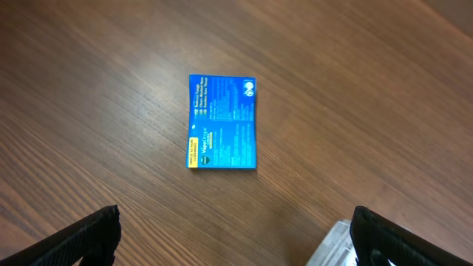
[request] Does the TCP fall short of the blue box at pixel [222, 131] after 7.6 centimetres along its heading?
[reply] Yes.
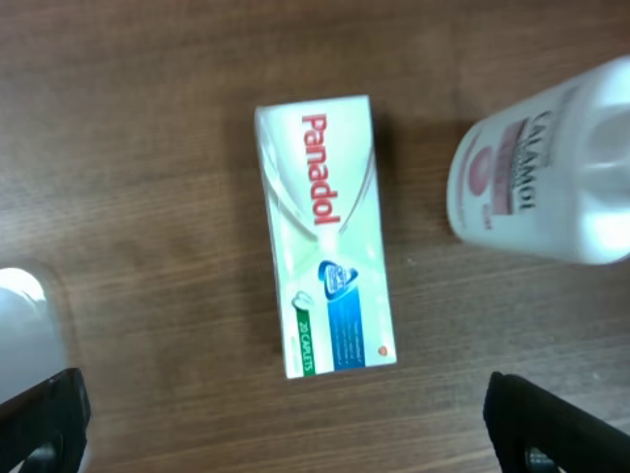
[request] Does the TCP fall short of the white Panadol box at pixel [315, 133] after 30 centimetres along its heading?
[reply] No.
